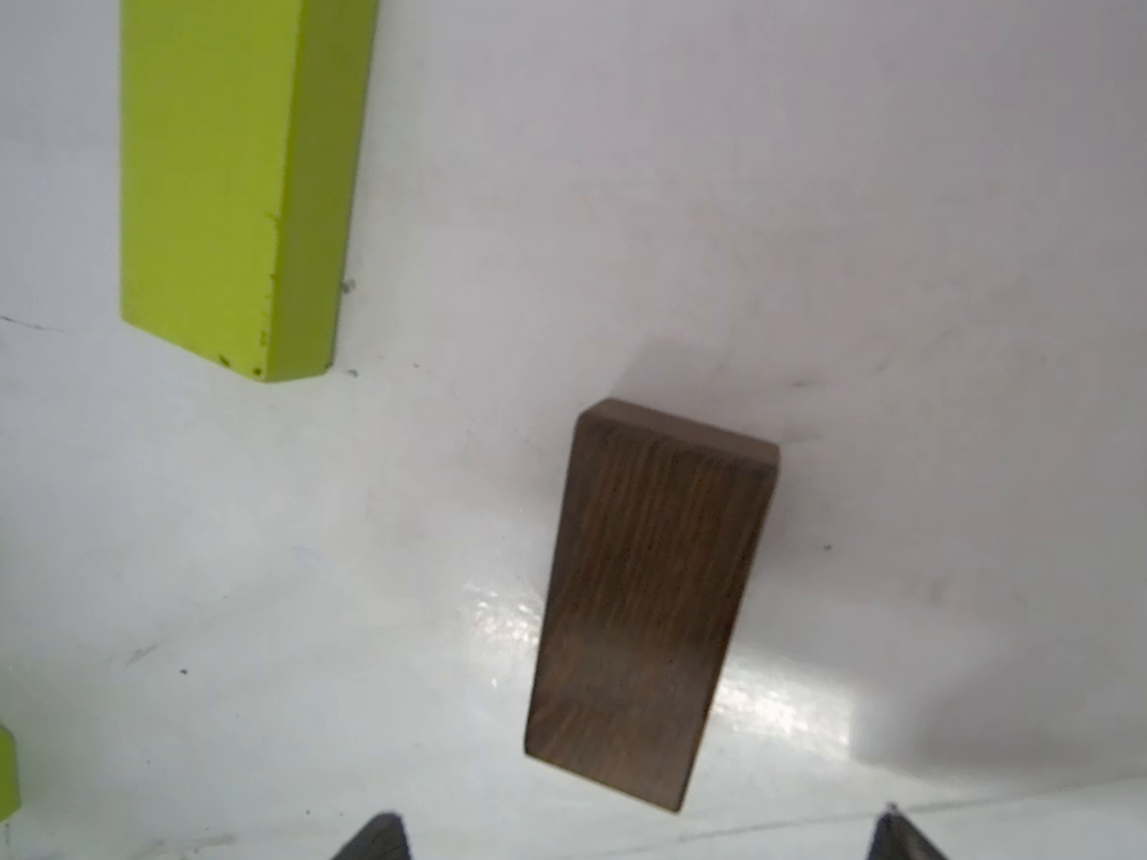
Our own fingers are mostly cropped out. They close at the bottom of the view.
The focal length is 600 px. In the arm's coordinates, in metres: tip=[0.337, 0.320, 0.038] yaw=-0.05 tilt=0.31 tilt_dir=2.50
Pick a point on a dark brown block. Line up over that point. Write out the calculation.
Dark brown block: pixel (652, 601)
Going straight down, the gripper lands at: (643, 805)
Offset right in the image ~ 0.001 m
Offset up in the image ~ 0.036 m
Image right, in the arm's axes = (cos(yaw), sin(yaw)) = (cos(-0.05), sin(-0.05)) = (0.999, -0.050)
Image up, in the arm's axes = (-sin(yaw), cos(yaw)) = (0.050, 0.999)
Move = offset right * image right + offset up * image up = 0.001 * (0.999, -0.050) + 0.036 * (0.050, 0.999) = (0.003, 0.036) m
New position = tip + move = (0.337, 0.320) + (0.003, 0.036) = (0.340, 0.356) m
Distance to move = sqrt(0.003**2 + 0.036**2) = 0.036 m
Lined up to begin with (within 0.02 m)? 0.036 >= 0.02, so no
